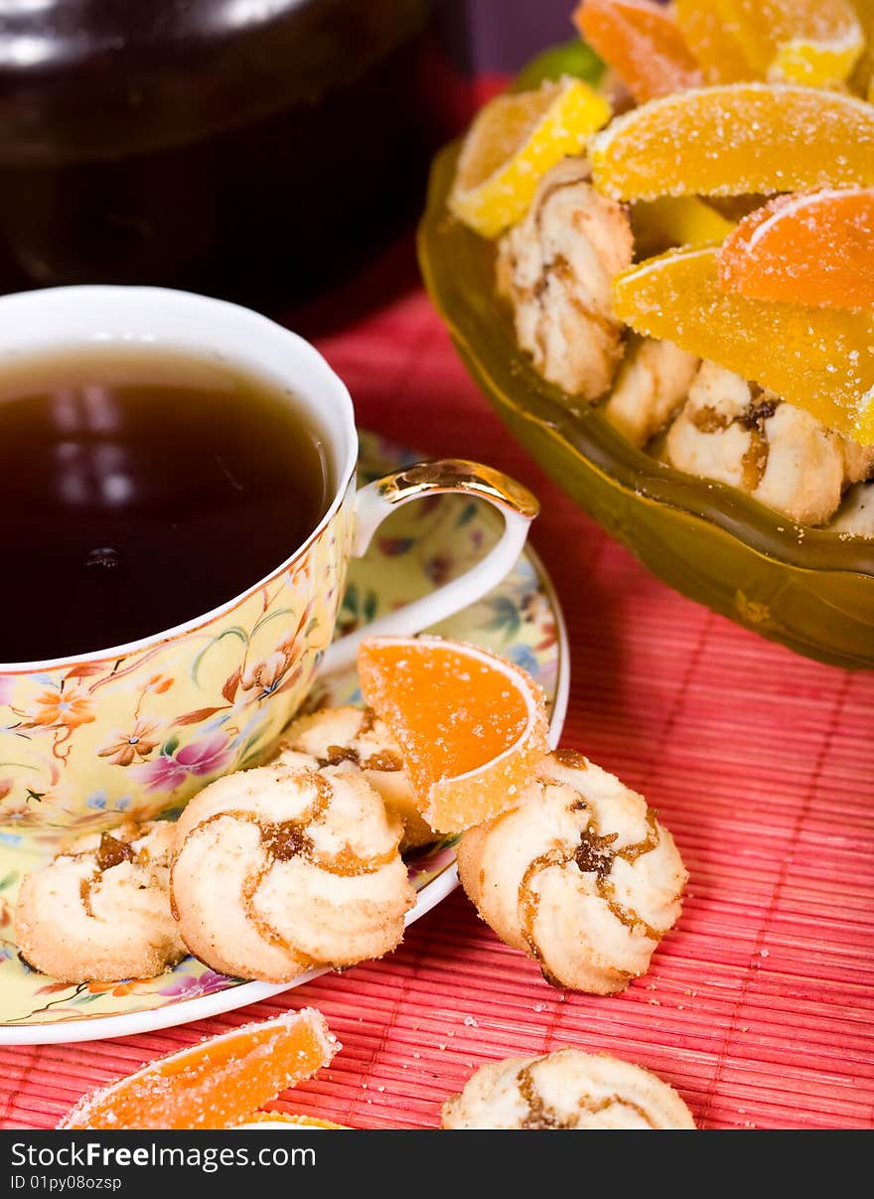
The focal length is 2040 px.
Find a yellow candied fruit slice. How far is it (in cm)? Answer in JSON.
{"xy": [520, 150], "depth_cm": 37.3}
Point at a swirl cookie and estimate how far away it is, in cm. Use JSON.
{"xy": [566, 1095], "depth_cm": 28.8}
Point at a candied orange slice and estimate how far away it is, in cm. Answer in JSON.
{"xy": [213, 1077], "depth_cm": 29.8}
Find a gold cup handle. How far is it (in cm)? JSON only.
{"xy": [464, 583], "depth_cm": 35.1}
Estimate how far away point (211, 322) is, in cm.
36.2
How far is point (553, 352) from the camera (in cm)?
35.5
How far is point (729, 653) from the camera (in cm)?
37.3
